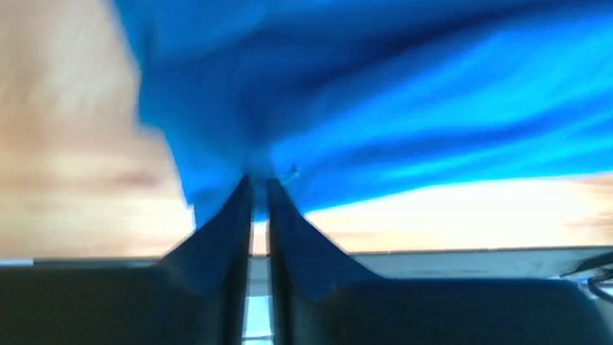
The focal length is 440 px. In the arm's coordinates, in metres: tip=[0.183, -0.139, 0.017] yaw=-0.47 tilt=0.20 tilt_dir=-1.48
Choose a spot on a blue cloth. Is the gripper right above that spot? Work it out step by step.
Blue cloth: pixel (365, 26)
Spot straight below the gripper: (256, 164)
Gap right in the image ≈ 0.024 m
Gap up in the image ≈ 0.067 m
Image right, in the arm's axes = (cos(yaw), sin(yaw)) = (cos(-0.47), sin(-0.47)) = (0.892, -0.453)
Image up, in the arm's axes = (-sin(yaw), cos(yaw)) = (0.453, 0.892)
Move = gap right × image right + gap up × image up = 0.024 × (0.892, -0.453) + 0.067 × (0.453, 0.892) = (0.052, 0.049) m
Goal = tip + move = (0.183, -0.139) + (0.052, 0.049) = (0.235, -0.090) m
Length of the move = √(0.052² + 0.049²) = 0.071 m
Lined up (within 0.02 m)? 0.071 ≥ 0.02, so no
